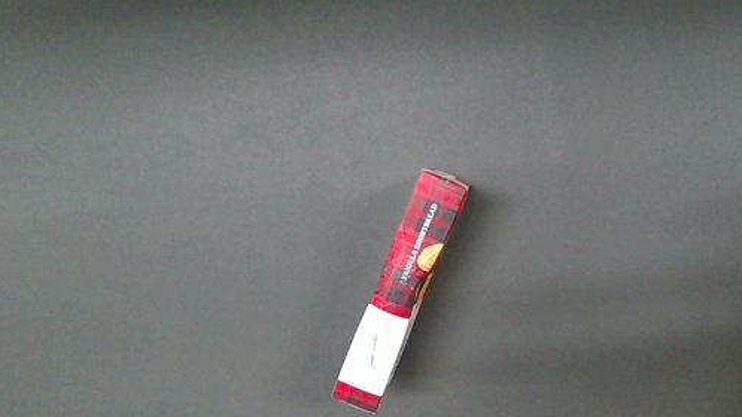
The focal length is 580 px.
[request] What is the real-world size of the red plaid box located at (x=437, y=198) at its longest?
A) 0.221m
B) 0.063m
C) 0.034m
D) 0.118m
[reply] A) 0.221m
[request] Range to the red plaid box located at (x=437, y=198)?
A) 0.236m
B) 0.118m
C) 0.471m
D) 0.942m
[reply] C) 0.471m
